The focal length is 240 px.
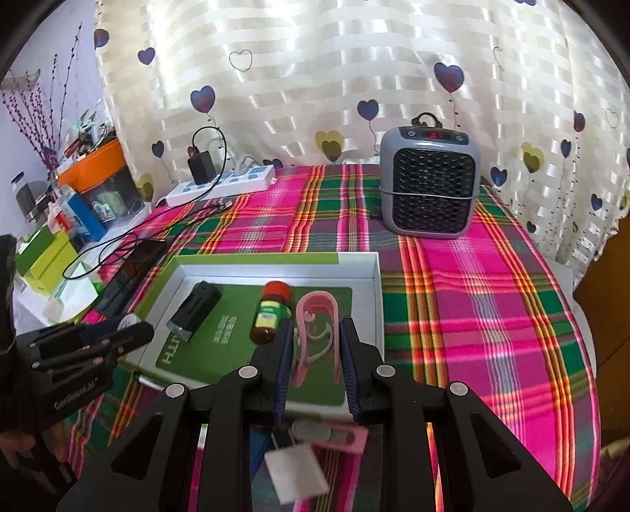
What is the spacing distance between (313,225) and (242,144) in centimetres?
30.9

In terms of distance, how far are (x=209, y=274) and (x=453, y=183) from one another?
11.68 inches

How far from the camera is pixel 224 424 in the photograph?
52 mm

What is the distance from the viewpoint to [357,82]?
0.353 m

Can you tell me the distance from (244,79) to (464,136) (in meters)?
0.412

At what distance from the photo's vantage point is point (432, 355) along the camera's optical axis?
17.2cm

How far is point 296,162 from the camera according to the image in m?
0.504

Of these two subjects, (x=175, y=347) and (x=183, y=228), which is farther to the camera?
(x=183, y=228)

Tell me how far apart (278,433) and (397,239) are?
23.7 centimetres

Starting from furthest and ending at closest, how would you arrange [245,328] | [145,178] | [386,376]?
[145,178], [245,328], [386,376]

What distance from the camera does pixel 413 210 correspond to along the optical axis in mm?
248

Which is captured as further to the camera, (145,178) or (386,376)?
(145,178)

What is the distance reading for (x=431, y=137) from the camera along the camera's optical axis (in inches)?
7.86

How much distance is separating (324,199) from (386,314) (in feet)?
0.765

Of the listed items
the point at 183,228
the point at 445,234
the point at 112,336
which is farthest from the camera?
the point at 183,228

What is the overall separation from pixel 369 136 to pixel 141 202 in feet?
1.871

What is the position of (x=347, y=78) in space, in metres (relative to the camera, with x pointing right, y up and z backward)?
(0.063, 0.346, -0.350)

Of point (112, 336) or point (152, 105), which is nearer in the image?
point (112, 336)

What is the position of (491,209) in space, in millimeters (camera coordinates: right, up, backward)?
(293, 90, -314)

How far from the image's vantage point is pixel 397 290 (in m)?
0.228

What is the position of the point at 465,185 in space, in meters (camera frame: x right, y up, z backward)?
(0.162, 0.084, -0.212)

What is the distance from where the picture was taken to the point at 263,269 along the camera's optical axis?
0.834 ft

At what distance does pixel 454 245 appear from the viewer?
0.865 feet
